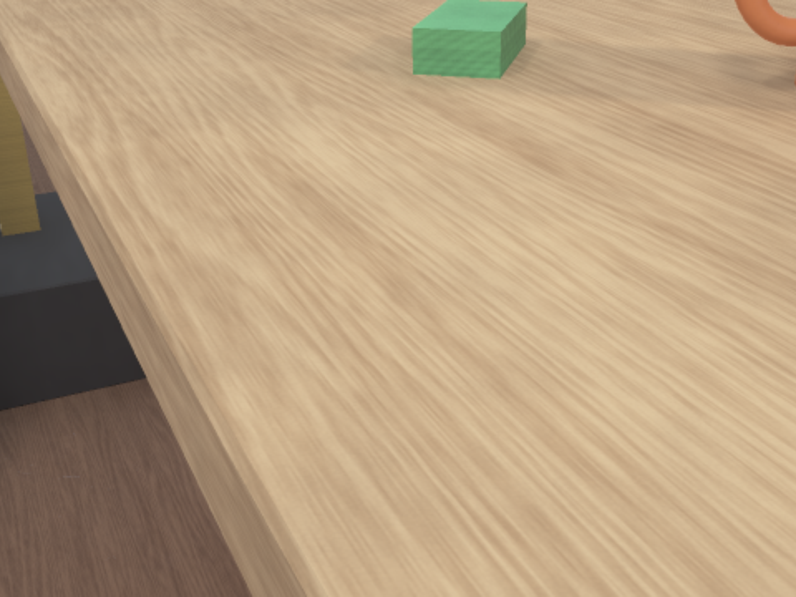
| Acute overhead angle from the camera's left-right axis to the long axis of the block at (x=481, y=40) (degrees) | 75 |
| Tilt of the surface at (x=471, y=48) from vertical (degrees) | 0 |
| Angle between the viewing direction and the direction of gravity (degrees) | 64 |
